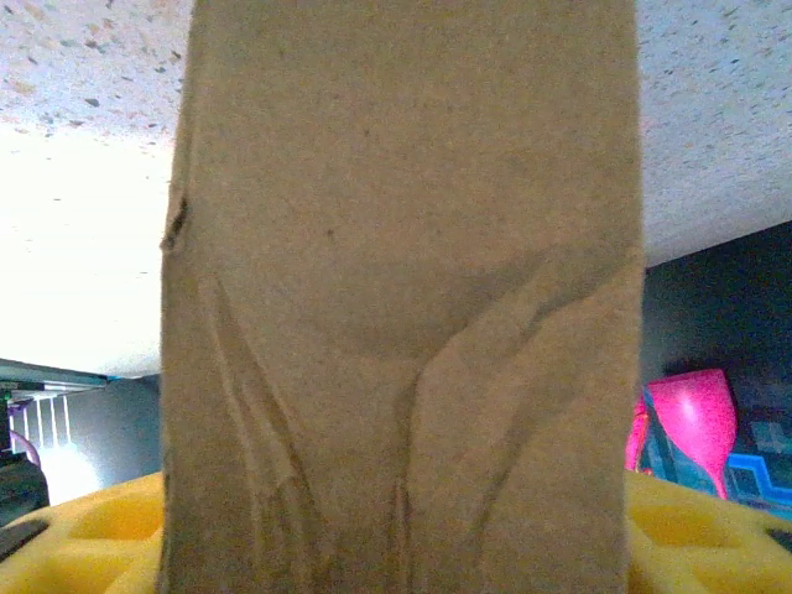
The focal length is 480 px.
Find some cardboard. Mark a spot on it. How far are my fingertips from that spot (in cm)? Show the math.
Where the fingertips would meet: pixel (402, 473), depth ~ 9.3 cm
Cardboard: pixel (402, 272), depth ~ 6.1 cm
Forward = object depth - fingertip depth = 6.1 - 9.3 = -3.2 cm
Right of the fingertips ~ 0.0 cm
Down from the fingertips ~ -3.7 cm
Distance = sqrt(forward**2 + right**2 + down**2) = sqrt((-3.2)**2 + 0.0**2 + (-3.7)**2) = 4.9 cm
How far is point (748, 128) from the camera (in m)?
0.194
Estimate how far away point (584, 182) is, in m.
0.062
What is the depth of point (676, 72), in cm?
13.8
